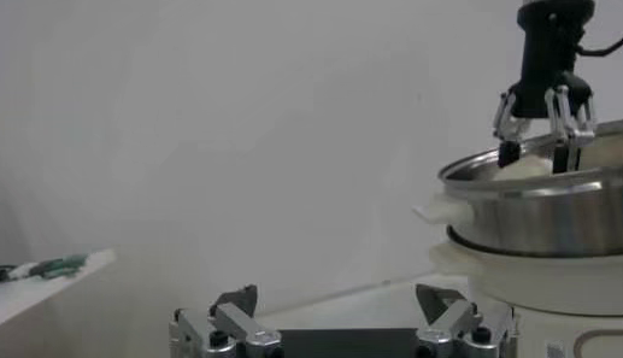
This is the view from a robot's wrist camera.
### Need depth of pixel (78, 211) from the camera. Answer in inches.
roughly 29.3 in

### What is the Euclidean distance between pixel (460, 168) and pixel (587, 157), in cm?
roughly 17.5 cm

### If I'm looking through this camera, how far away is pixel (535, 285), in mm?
roughly 355 mm

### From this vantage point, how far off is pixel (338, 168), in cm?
roughly 72.5 cm

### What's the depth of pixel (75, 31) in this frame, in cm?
roughly 70.7 cm

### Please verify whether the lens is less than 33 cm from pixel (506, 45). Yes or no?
no

